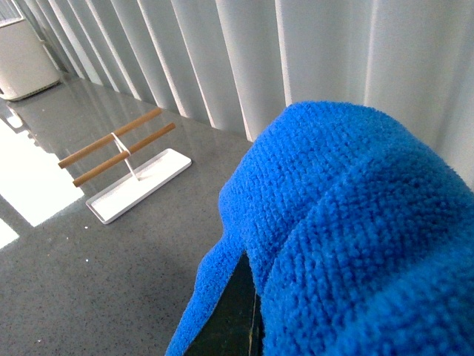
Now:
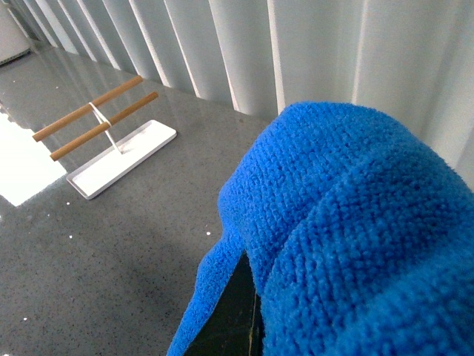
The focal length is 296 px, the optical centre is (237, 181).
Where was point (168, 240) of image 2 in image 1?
[180, 267]
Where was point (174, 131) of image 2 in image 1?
[189, 160]
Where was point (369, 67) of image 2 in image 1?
[376, 103]
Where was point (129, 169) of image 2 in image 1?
[145, 195]
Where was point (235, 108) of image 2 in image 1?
[248, 138]
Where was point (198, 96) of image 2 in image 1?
[213, 126]
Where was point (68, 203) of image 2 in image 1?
[86, 227]
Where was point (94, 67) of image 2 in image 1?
[117, 97]
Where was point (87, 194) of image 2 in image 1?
[105, 219]
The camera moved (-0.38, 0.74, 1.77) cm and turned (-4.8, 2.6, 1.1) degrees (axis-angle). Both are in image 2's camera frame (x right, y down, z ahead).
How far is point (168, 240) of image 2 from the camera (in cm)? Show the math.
Same point in image 1: (180, 267)
Lens distortion: small
Corrected for the turn = (180, 267) rotated by (4.8, -2.6, -1.1) degrees = (169, 243)
Disparity in y = 243 - 240 = 3 px, too small to triangulate
Estimated depth ≈ 49.1 cm
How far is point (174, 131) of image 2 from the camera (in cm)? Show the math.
Same point in image 1: (189, 160)
Lens distortion: small
Corrected for the turn = (189, 160) rotated by (4.8, -2.6, -1.1) degrees = (174, 136)
Disparity in y = 136 - 131 = 5 px, too small to triangulate
Estimated depth ≈ 70.9 cm
